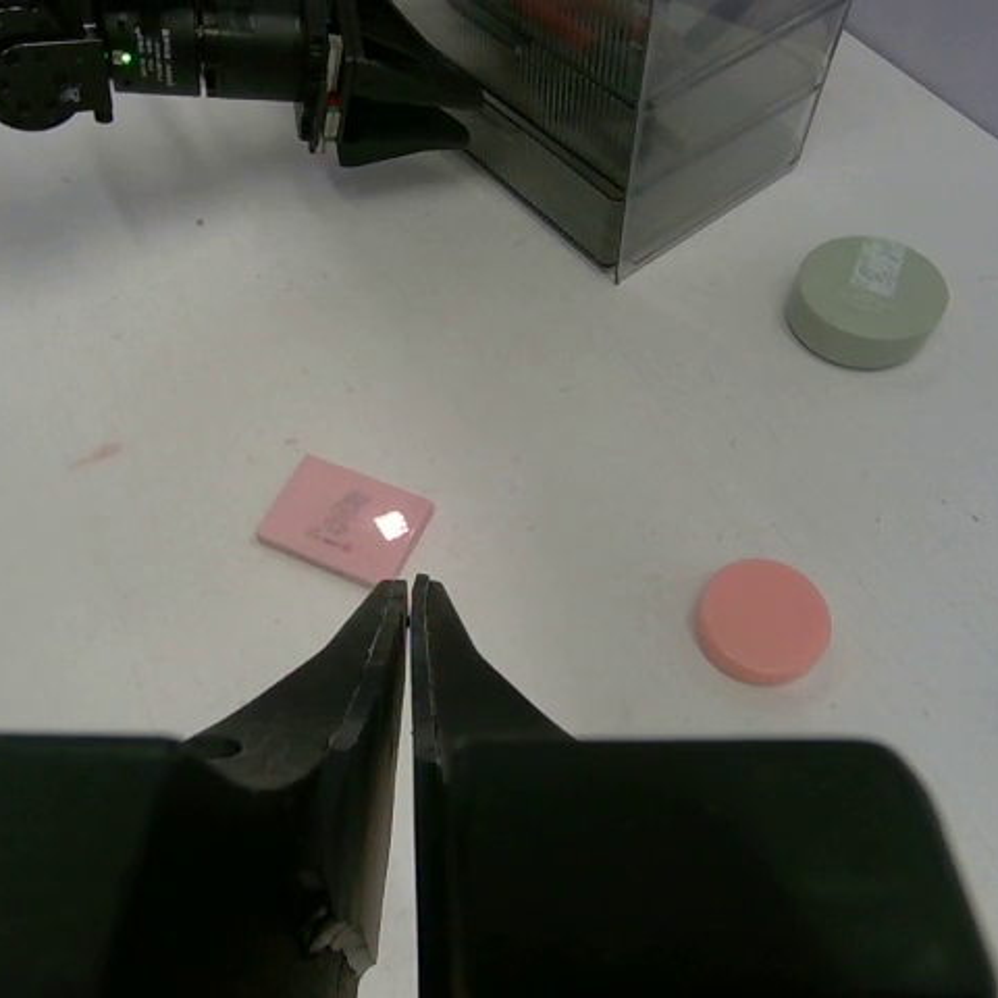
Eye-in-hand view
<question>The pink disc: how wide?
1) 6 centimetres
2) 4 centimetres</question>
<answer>1</answer>
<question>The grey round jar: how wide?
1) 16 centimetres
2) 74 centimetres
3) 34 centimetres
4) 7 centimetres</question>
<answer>4</answer>
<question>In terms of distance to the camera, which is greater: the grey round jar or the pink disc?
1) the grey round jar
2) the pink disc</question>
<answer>1</answer>
